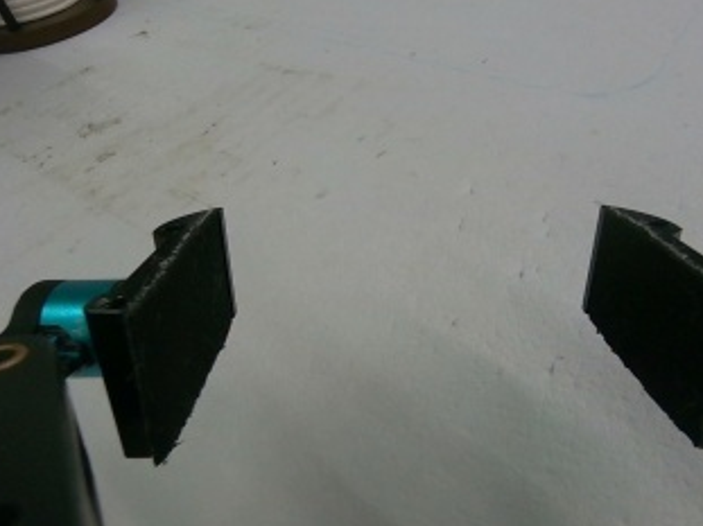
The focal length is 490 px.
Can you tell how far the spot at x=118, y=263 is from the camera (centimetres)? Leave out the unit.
17.2
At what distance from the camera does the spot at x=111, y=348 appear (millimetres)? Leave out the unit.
70
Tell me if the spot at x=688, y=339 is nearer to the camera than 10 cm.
Yes.
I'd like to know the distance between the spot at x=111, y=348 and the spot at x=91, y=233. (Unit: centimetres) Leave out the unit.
13.3
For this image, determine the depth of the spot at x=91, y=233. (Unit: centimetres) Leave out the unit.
18.6
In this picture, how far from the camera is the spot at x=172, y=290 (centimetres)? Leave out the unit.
8.3
